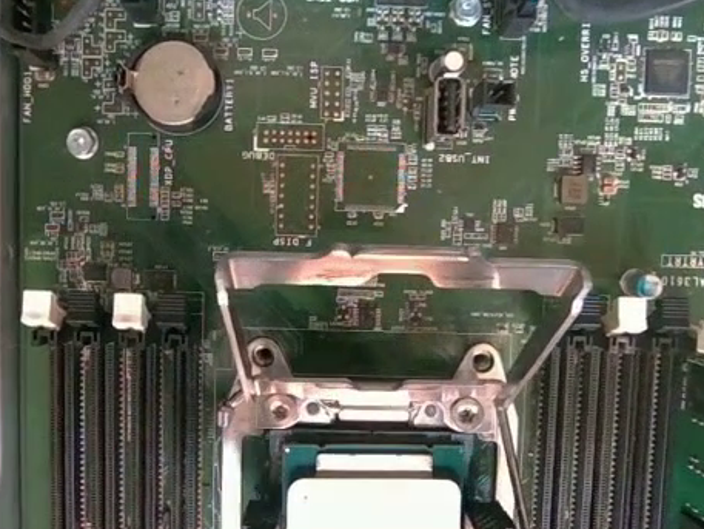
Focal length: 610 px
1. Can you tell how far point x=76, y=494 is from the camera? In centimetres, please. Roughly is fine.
15 centimetres
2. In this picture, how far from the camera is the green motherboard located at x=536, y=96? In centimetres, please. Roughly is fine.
16 centimetres
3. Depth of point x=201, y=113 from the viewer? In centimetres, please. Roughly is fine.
15 centimetres
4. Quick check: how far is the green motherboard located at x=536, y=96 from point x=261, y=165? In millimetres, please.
73 millimetres
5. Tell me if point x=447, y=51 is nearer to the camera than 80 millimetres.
Nope
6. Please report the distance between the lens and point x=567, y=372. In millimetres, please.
158 millimetres
